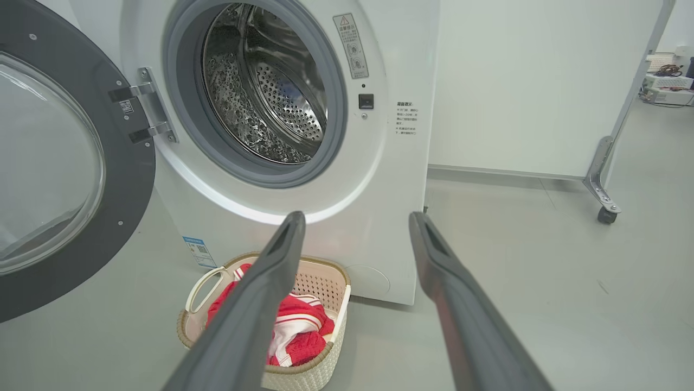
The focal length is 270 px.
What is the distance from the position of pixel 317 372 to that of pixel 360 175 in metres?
0.34

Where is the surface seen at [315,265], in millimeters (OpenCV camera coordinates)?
(-67, 106, 569)

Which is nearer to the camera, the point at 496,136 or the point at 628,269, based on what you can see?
the point at 628,269

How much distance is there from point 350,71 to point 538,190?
0.96m

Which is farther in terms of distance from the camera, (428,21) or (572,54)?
(572,54)

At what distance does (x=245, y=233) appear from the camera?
1.937 feet

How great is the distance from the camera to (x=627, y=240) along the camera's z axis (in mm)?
740

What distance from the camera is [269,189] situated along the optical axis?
52.2cm

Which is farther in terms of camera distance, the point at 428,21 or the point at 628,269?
the point at 628,269

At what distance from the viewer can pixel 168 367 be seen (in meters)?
0.53

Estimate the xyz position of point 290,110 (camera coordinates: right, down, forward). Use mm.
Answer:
(-174, -327, 821)

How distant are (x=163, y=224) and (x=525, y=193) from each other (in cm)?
136.4

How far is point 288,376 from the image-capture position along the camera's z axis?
16.78 inches

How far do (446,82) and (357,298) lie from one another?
2.399ft

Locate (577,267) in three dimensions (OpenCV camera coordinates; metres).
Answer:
(0.613, 0.138, 0.681)

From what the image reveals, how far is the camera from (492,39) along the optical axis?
2.472 feet

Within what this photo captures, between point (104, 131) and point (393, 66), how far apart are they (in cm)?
45.6

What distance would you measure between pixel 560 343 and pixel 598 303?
170 millimetres

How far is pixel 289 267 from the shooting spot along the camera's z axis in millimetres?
83

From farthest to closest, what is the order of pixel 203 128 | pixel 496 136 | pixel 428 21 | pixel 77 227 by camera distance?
pixel 496 136 → pixel 203 128 → pixel 77 227 → pixel 428 21

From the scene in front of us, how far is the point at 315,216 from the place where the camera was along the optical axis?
519 mm

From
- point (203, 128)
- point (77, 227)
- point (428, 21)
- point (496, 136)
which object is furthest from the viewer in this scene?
point (496, 136)

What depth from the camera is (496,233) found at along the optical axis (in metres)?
0.81
